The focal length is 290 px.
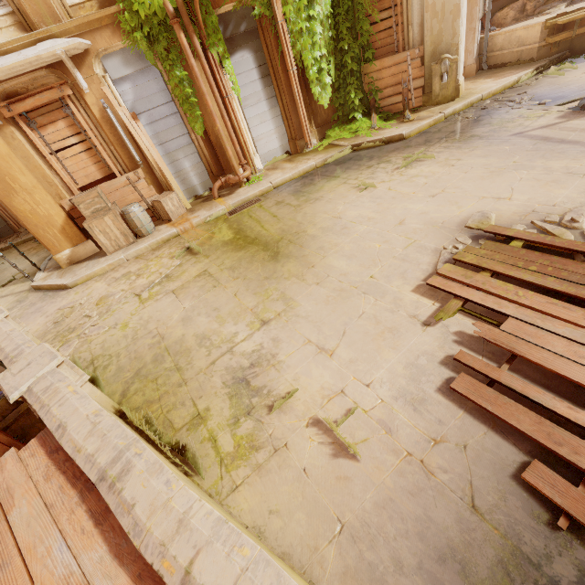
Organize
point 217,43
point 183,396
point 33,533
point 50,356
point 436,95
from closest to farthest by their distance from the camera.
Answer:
point 33,533, point 50,356, point 183,396, point 217,43, point 436,95

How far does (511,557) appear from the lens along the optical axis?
1928mm

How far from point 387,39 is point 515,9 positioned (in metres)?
5.81

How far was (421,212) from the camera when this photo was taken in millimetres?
5324

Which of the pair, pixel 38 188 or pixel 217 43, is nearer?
pixel 38 188

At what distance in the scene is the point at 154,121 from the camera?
812 centimetres

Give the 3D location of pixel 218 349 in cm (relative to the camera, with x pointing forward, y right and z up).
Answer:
(421, -106, -82)

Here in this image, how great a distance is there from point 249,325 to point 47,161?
24.6ft

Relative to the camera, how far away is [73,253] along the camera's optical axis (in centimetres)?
826

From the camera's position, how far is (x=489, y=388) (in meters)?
2.67

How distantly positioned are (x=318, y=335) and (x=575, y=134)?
6684mm

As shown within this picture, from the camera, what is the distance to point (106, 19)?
6.63 m

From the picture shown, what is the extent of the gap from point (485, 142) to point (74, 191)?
34.1 ft

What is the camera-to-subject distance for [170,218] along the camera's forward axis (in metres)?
8.55

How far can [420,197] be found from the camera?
5.73 metres

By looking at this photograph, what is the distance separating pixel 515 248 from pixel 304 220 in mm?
3872

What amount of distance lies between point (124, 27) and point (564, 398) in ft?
34.2

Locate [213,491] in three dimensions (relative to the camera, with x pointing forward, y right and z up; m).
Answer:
(2.79, -0.75, -1.89)

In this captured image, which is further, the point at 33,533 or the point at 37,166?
the point at 37,166

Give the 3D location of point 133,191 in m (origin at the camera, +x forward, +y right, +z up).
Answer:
(8.42, -4.57, 2.91)

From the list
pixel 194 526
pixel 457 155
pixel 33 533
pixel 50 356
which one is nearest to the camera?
pixel 194 526

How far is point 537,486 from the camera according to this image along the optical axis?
83.0 inches

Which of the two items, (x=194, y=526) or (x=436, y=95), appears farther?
(x=436, y=95)
